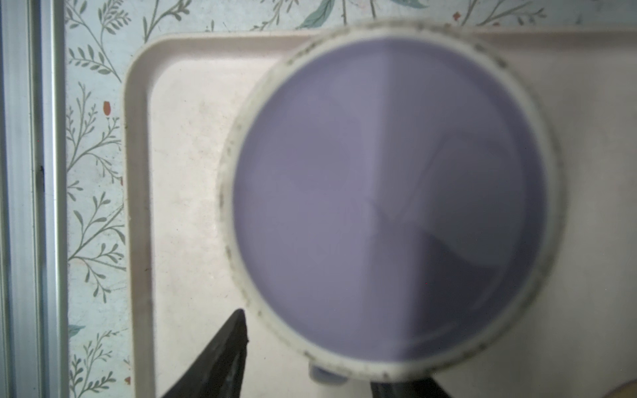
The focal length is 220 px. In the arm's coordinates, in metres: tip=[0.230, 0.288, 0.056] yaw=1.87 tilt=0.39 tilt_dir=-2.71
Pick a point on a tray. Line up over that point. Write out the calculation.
Tray: at (567, 353)
Going straight down, the gripper lands at: (313, 279)
Offset right in the image ≈ 0.145 m
Offset up in the image ≈ -0.033 m
Image right, in the arm's axes = (cos(yaw), sin(yaw)) = (cos(1.87), sin(1.87)) = (-0.295, 0.956)
Image up, in the arm's axes = (-sin(yaw), cos(yaw)) = (-0.956, -0.295)
Move = offset right * image right + offset up * image up = 0.145 * (-0.295, 0.956) + (-0.033) * (-0.956, -0.295) = (-0.011, 0.148) m
Target = tip + move = (0.230, 0.288) + (-0.011, 0.148) = (0.219, 0.436) m
Distance to move = sqrt((-0.011)^2 + 0.148^2) = 0.148 m
Already lined up (within 0.02 m)? 0.148 >= 0.02, so no
